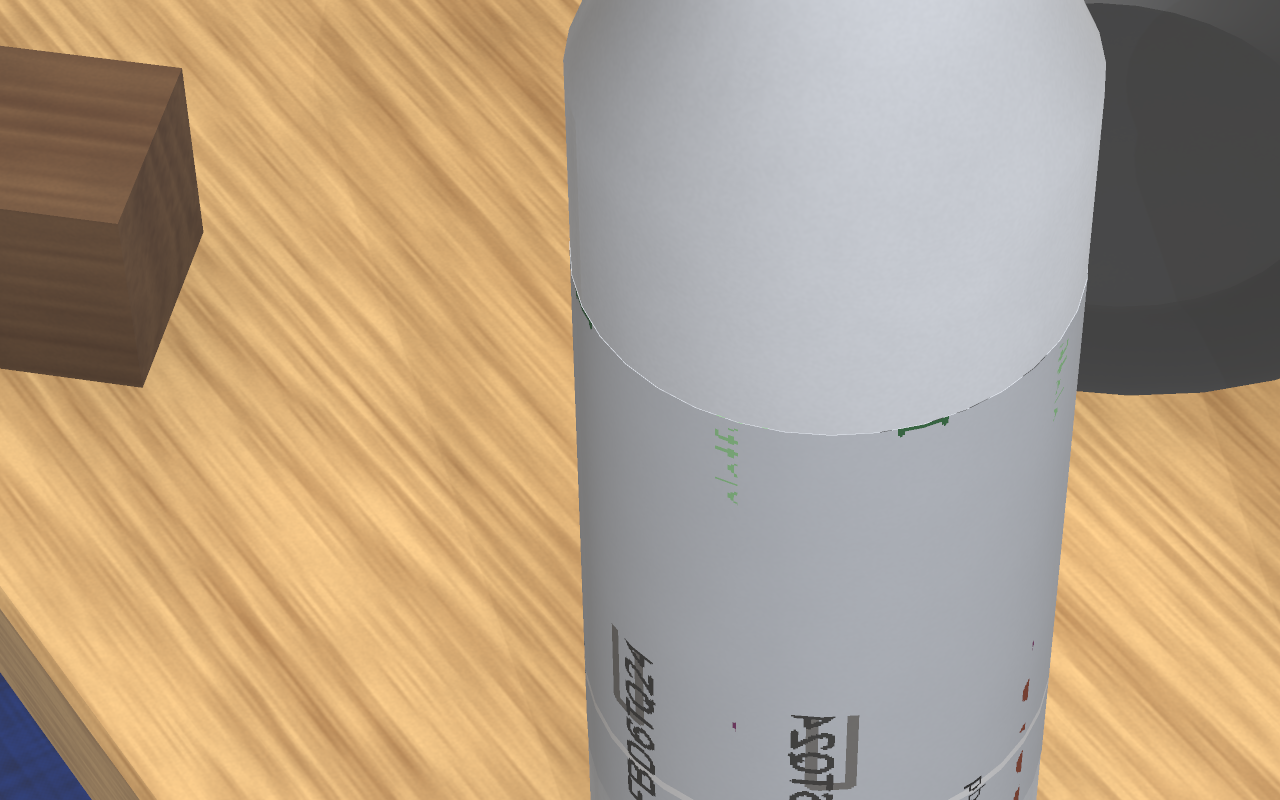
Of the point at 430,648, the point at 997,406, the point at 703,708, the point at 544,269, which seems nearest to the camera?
the point at 997,406

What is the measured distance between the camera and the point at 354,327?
778mm

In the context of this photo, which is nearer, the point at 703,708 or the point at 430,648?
the point at 703,708

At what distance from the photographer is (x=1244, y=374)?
74.4cm

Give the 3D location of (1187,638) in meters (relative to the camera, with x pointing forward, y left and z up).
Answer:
(0.720, -0.100, -0.044)

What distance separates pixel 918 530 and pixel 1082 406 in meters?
0.198

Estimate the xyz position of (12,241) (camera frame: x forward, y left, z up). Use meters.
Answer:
(0.744, 0.119, 0.030)

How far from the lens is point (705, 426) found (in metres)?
0.557

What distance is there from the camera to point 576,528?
740 mm

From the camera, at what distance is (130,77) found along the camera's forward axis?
0.763 m

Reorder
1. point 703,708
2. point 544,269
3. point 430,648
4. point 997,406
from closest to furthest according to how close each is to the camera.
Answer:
point 997,406 < point 703,708 < point 430,648 < point 544,269

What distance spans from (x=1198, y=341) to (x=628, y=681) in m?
0.187

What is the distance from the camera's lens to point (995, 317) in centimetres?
54.4

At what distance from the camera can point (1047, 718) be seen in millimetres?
707

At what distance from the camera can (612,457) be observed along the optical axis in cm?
58.0

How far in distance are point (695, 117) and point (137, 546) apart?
24.6 cm

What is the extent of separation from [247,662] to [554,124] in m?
0.154

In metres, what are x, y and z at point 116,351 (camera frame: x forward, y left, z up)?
(0.761, 0.101, 0.009)

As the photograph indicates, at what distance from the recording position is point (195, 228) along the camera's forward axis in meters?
0.790

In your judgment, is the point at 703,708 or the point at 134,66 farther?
the point at 134,66

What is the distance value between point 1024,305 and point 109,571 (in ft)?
0.806

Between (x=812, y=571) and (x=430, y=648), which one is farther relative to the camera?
(x=430, y=648)

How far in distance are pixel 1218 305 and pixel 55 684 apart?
23.6 centimetres
